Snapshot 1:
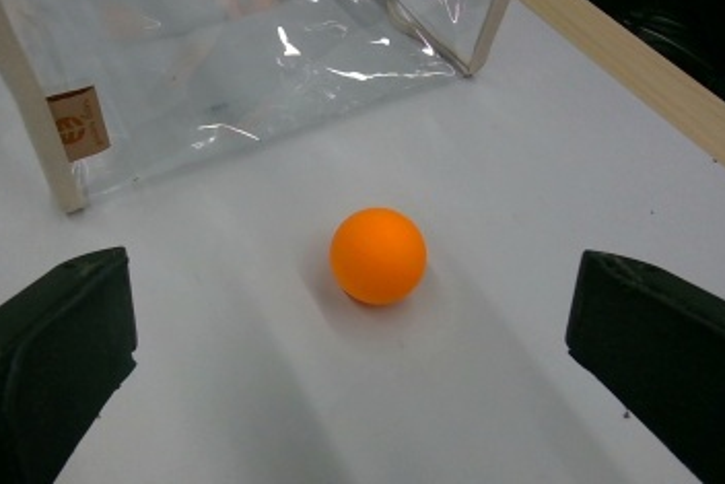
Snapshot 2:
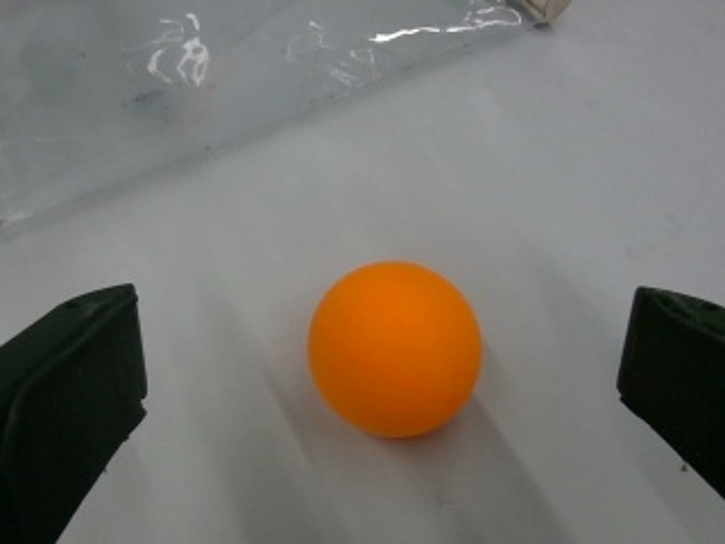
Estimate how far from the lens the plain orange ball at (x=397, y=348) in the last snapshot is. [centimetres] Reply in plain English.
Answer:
The plain orange ball at (x=397, y=348) in the last snapshot is at a depth of 10 cm.
